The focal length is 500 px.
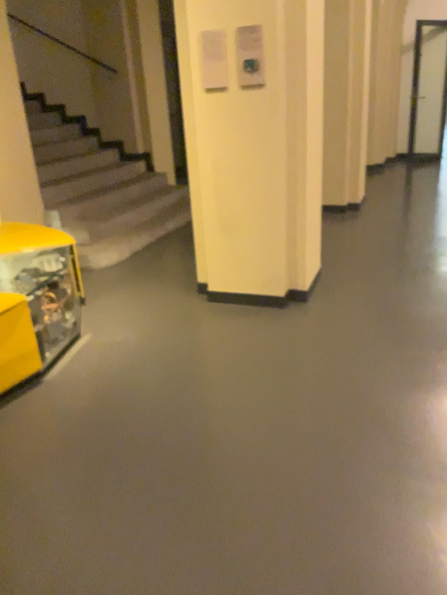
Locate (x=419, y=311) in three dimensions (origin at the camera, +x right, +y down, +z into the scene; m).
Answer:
(1.28, 0.13, 3.27)

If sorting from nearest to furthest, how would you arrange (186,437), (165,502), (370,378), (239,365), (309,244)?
(165,502)
(186,437)
(370,378)
(239,365)
(309,244)

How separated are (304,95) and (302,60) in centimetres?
20

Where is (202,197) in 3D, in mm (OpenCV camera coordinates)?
(-133, -622, 3340)

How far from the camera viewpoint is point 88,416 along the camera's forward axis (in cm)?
239

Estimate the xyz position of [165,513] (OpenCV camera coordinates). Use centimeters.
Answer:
(-20, 80, 180)

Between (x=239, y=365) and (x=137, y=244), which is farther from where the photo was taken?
(x=137, y=244)

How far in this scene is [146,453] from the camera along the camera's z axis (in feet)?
6.97

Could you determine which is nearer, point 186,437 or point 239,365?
point 186,437

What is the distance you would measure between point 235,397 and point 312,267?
132 cm

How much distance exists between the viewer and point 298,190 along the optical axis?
10.7 ft

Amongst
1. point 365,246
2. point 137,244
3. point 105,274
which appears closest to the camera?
point 105,274

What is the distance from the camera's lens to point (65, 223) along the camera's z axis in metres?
4.72

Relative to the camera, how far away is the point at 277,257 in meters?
3.27

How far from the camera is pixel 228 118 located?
304 centimetres

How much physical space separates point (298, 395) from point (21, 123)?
133 inches

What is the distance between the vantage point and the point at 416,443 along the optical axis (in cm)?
206

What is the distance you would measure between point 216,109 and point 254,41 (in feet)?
1.41

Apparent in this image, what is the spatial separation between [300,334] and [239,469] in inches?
47.7

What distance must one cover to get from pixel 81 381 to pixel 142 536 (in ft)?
3.75

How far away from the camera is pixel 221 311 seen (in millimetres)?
3424

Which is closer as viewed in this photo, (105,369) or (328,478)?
(328,478)

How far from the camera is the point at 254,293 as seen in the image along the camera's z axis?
3.41 m
